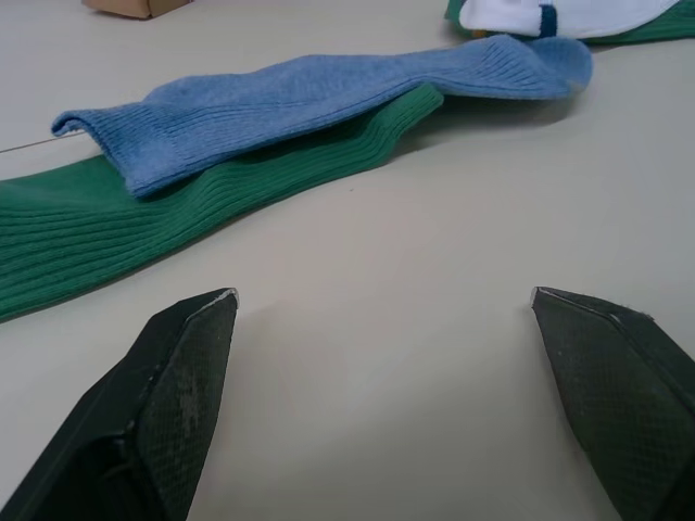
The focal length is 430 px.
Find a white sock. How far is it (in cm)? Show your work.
Position in the image: (582, 18)
Edges: (459, 18), (653, 18)
Size in the image = 653 - 459 = 194 px
True size ≈ 10.0 cm
Depth = focal length × true size / size in the image = 430 × 10.0 / 194 = 22.2 cm
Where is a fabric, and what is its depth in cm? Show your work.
Position in the image: (197, 122)
Edges: (103, 151), (571, 40)
Size in the image = √((571 - 103)² + (151 - 40)²) = 481 px
True size ≈ 19.3 cm
Depth = focal length × true size / size in the image = 430 × 19.3 / 481 = 17.3 cm
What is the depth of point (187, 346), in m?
0.070
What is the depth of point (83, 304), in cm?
12.7
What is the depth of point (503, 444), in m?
0.090
